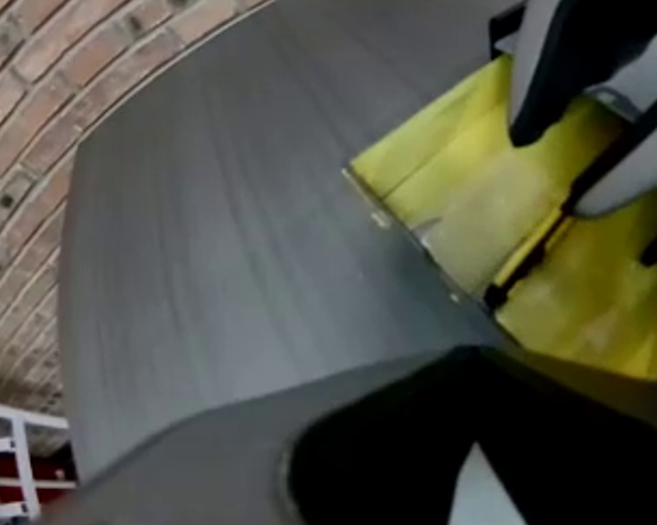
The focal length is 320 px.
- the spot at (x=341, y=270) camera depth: 22.7 centimetres
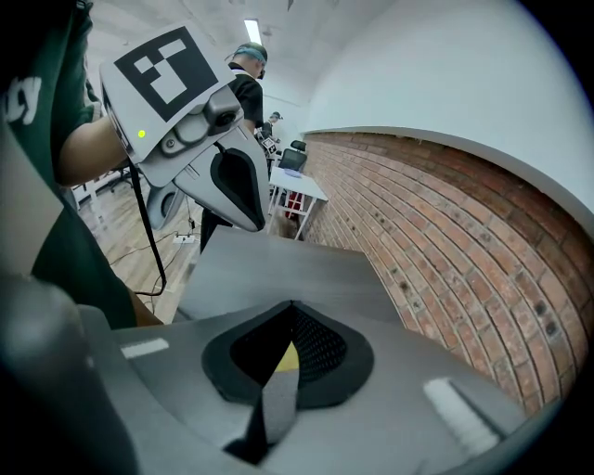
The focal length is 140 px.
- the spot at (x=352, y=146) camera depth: 112.1 centimetres
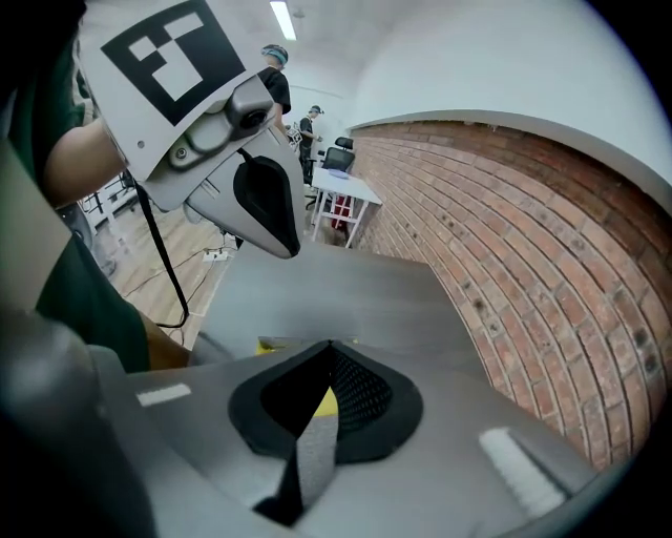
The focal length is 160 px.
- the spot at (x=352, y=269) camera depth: 54.2 centimetres
